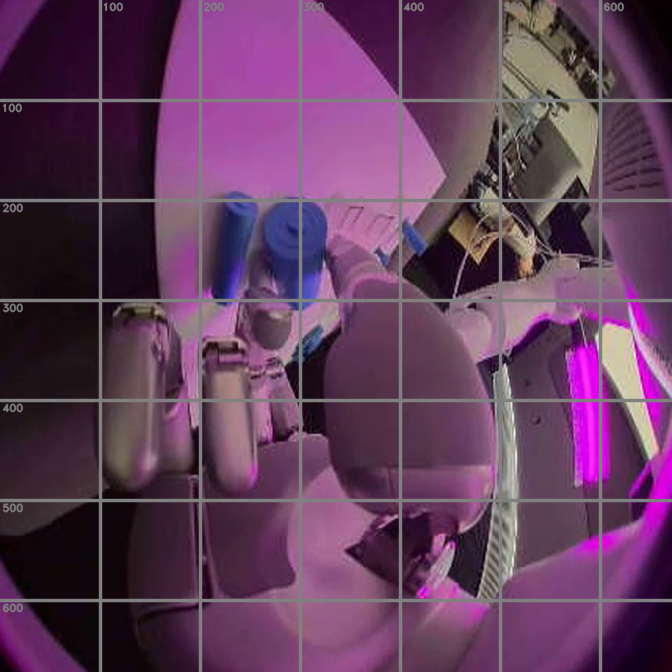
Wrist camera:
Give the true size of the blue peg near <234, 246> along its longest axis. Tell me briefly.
4.7 cm, roughly.
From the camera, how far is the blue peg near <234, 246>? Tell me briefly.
Depth: 8.6 cm.
